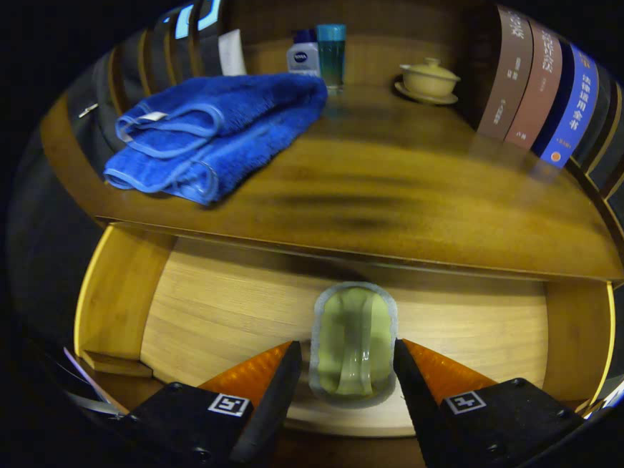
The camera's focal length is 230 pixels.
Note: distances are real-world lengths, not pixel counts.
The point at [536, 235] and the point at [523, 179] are 7.5 cm apart.
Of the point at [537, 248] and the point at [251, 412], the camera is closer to the point at [251, 412].
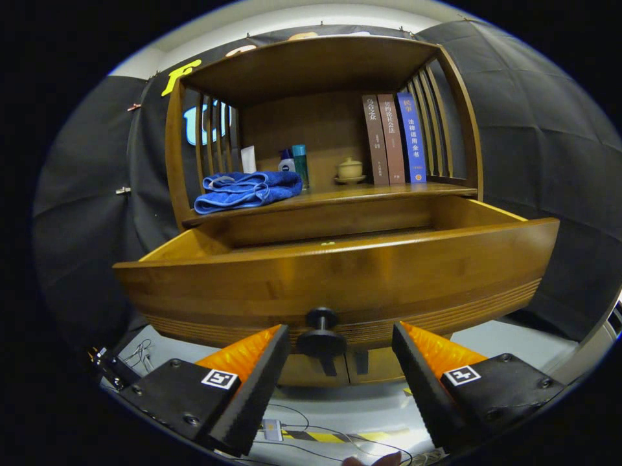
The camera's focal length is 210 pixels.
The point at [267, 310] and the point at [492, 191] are 97.6 cm apart.
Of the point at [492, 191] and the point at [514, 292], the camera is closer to the point at [514, 292].
